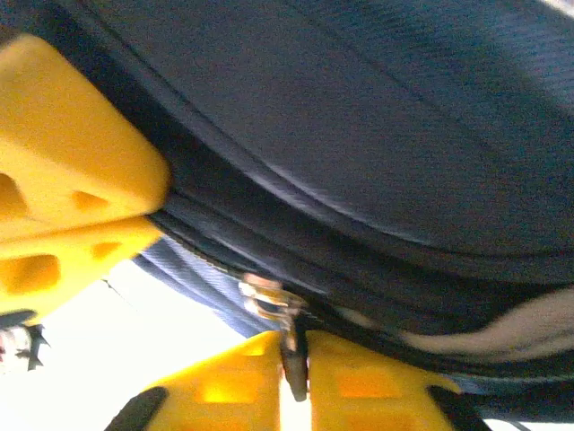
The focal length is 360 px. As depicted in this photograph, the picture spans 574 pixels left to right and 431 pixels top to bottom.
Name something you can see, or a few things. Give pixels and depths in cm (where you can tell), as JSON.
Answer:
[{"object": "bag", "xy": [377, 136]}, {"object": "slider", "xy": [265, 297], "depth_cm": 8.2}]

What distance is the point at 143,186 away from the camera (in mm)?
73

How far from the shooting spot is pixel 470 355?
7.2 cm

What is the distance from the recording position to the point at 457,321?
7.0 cm

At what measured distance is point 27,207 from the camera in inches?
2.52

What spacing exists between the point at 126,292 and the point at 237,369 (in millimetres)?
224

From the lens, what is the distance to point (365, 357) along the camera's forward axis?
0.240ft

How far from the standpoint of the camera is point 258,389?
0.065 m

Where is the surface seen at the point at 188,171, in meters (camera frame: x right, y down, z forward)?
(-0.022, -0.011, 0.080)

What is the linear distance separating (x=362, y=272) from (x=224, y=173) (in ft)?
0.120

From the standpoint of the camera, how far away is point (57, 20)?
7.5cm

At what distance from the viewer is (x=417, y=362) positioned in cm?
7.4

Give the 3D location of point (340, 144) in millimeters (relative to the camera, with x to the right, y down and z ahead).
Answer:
(10, -14, 65)

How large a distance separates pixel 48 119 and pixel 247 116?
35 millimetres
